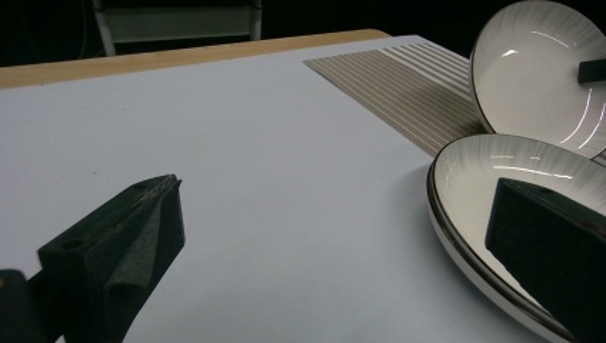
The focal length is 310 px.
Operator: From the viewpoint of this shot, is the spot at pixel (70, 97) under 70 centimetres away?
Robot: Yes
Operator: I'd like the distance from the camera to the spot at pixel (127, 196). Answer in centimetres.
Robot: 7.4 centimetres from the camera.
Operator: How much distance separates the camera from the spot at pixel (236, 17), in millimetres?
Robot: Roughly 1652 millimetres from the viewpoint.
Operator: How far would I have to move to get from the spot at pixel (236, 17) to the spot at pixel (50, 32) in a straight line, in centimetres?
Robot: Estimated: 82.1 centimetres.
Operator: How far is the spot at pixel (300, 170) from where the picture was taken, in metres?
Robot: Estimated at 0.262 metres.
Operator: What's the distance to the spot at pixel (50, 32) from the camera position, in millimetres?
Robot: 1244 millimetres or so.
